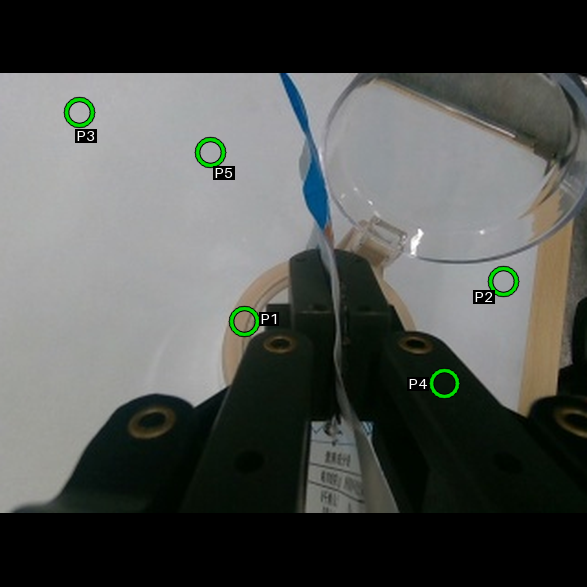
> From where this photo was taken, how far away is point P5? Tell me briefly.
Maybe 273 mm.
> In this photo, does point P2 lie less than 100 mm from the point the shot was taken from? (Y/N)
N
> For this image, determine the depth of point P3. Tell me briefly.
262 mm from the camera.
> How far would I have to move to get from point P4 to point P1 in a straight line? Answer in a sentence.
That's roughly 96 mm.
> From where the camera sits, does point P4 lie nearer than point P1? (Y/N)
Y
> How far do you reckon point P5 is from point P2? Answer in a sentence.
The distance is about 234 mm.
